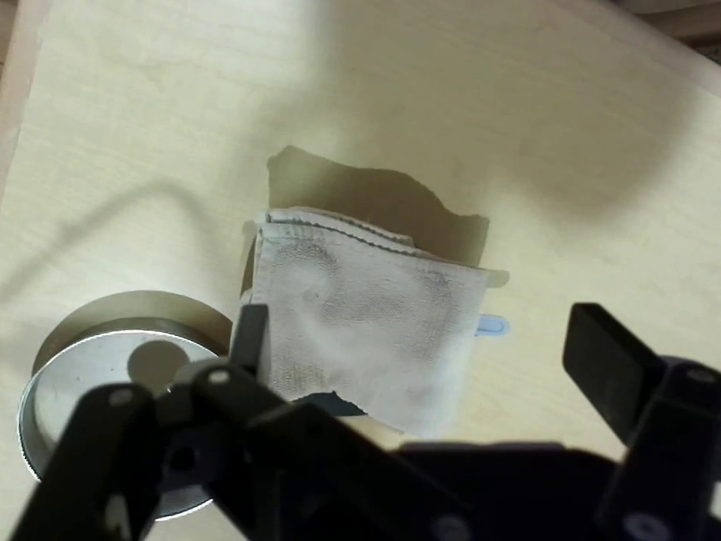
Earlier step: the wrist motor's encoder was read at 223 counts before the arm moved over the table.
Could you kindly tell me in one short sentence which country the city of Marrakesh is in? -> Marrakesh is in Morocco.
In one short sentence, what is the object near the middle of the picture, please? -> It is a folded, whitish-grey cloth.
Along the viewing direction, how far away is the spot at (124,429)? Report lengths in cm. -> roughly 9.5cm
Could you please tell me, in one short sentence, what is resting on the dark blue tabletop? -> The tabletop is actually a pale, light wood colour rather than dark blue, and a folded cloth and a round metallic object are resting on it.
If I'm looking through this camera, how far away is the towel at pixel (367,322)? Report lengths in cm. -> roughly 45.8cm
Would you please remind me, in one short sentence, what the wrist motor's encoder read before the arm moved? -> The wrist motor's encoder read 223 counts.
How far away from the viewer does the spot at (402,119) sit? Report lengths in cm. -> roughly 46.2cm
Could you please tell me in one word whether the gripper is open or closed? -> Open
